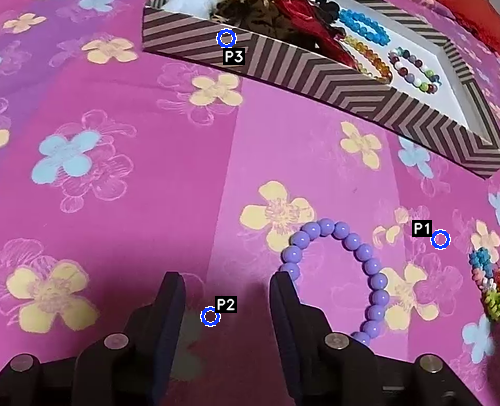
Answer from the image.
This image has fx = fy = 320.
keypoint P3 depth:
0.193 m
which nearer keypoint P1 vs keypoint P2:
keypoint P2
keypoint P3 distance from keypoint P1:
0.201 m
